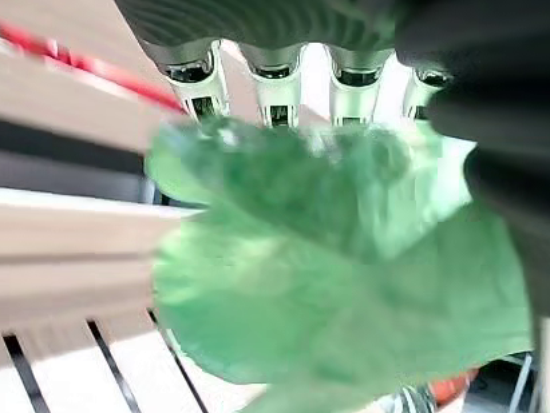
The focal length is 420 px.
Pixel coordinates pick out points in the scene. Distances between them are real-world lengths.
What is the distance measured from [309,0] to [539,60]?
40 millimetres

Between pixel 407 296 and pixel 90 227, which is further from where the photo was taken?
pixel 90 227

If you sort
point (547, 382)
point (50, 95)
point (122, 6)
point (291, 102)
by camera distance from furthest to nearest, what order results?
point (50, 95), point (291, 102), point (122, 6), point (547, 382)

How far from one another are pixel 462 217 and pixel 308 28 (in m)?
0.050

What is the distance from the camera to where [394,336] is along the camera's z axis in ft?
0.319

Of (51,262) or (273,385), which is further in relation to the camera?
(51,262)

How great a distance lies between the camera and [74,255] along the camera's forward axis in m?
0.400

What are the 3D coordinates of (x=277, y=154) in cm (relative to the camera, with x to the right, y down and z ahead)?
(0.1, -1.3, 11.0)

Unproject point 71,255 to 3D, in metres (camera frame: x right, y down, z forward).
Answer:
(-0.182, 0.047, 0.397)

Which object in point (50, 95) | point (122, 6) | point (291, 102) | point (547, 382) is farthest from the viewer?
point (50, 95)

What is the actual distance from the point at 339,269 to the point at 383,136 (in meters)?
0.037

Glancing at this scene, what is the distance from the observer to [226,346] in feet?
0.373

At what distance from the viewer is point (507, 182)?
6.2 cm

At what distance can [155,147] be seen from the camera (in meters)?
0.119

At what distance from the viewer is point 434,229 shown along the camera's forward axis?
0.312 ft

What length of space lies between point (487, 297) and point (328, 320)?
0.128 feet

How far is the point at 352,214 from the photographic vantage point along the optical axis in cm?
10.1

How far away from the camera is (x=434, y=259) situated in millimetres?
93

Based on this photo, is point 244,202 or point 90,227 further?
point 90,227

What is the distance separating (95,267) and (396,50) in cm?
41.8

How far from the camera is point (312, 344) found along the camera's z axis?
106 millimetres

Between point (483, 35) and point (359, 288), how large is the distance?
0.062m

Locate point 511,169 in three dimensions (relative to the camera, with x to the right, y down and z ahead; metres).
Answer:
(0.036, -0.006, 0.061)
